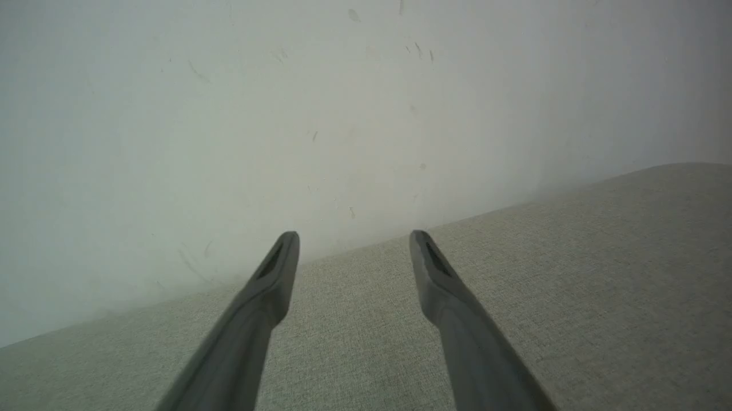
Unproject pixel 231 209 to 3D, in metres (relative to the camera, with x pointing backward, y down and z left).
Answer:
(-0.387, 0.017, 0.185)

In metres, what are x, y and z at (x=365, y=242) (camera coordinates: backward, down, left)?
(-0.462, 0.074, -0.002)

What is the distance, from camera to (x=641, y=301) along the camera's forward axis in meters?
0.180

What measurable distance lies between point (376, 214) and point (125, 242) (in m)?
0.352

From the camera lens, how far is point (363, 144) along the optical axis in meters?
0.399

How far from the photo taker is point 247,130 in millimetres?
354

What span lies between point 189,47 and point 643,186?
0.559 metres

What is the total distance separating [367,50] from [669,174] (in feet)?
1.371

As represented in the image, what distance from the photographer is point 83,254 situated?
35.8 cm

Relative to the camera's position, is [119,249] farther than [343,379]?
Yes

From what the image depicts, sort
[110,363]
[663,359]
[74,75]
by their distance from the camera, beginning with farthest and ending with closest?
[74,75]
[110,363]
[663,359]

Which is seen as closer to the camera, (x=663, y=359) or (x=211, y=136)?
(x=663, y=359)

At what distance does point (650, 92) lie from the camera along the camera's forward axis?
490 millimetres

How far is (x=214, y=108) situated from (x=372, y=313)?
0.297m

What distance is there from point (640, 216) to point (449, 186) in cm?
23.8

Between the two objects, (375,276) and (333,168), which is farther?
(333,168)

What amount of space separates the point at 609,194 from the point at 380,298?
1.017 feet

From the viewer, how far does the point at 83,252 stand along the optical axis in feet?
1.171

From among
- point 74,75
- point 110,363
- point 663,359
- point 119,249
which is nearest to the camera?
point 663,359

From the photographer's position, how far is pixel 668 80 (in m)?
0.491

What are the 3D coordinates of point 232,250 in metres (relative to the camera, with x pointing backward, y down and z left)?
(-0.410, 0.078, 0.194)

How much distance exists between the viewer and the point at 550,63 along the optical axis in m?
0.422

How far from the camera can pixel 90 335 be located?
29.8cm
